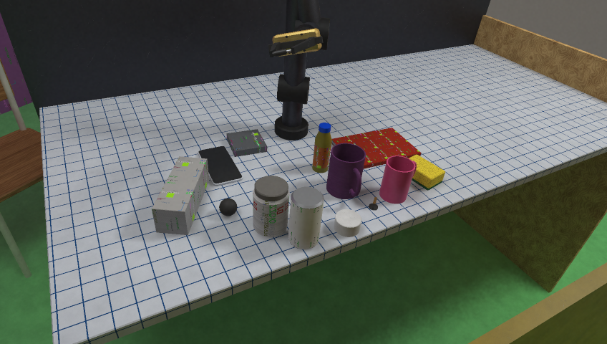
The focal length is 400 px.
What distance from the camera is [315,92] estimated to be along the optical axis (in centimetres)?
145.1

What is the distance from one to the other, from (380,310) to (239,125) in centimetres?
111.9

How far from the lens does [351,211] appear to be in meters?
0.91

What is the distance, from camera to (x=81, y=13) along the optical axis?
1.15 m

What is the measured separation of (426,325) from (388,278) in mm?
279

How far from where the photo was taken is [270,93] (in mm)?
1421

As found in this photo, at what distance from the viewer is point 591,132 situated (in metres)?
1.35

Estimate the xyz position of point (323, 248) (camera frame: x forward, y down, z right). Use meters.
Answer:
(0.852, 0.161, 0.043)

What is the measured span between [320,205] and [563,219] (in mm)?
1556

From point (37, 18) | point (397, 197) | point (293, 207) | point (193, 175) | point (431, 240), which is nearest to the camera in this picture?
point (293, 207)

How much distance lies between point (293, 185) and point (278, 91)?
0.27 metres

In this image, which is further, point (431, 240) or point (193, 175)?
point (431, 240)

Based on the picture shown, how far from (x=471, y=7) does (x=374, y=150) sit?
116.4cm

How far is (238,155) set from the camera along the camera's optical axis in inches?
43.22

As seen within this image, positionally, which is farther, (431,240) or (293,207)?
(431,240)

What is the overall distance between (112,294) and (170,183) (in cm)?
25.4

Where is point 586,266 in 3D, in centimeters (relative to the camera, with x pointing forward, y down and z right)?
(214.1, 50.0, 150.3)

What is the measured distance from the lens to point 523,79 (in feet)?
5.54

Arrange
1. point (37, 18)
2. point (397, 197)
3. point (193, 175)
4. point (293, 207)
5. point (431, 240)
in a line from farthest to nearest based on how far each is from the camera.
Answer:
point (431, 240) → point (37, 18) → point (397, 197) → point (193, 175) → point (293, 207)

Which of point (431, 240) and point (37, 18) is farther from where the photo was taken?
point (431, 240)

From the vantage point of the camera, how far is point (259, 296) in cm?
184.7

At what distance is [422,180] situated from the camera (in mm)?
1038

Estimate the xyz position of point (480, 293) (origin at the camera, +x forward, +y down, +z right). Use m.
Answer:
(1.948, 0.586, 0.856)
